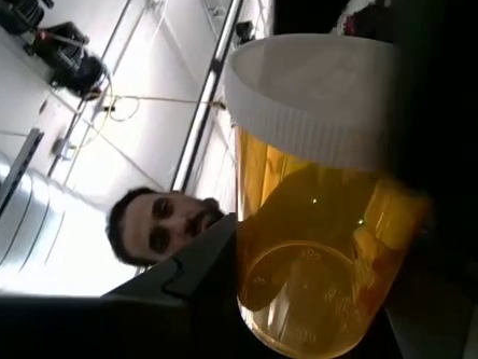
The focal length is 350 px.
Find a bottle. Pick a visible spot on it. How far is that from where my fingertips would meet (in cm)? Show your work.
Where the fingertips would meet: pixel (306, 226), depth ≈ 10.9 cm
Bottle: pixel (321, 196), depth ≈ 7.2 cm
Ahead = object depth - fingertip depth = 7.2 - 10.9 = -3.7 cm
Right of the fingertips ≈ -0.1 cm
Down from the fingertips ≈ -1.2 cm
Total distance = √(ahead² + right² + down²) = √((-3.7)² + (-0.1)² + (-1.2)²) = 3.9 cm
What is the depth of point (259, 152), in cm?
7.1
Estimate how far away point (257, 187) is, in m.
0.075
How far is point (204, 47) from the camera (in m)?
4.433
